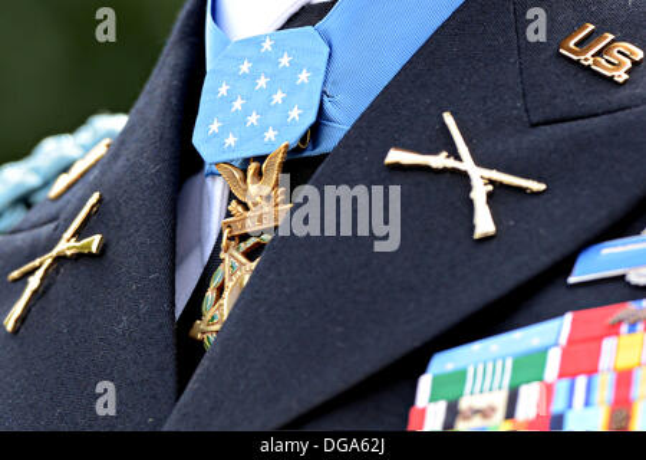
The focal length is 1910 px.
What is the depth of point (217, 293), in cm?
53.9
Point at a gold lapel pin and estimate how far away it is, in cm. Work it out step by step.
Location: (471, 170)
Opposite edges: (391, 148), (540, 191)
Span in the image = sqrt((540 - 391)^2 + (191 - 148)^2) = 155 px
Actual span ≈ 4.0 cm
Distance = focal length * actual span / span in the image = 1910 * 4.0 / 155 = 49.3 cm
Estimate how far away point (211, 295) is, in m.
0.540
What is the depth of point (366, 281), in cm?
49.1
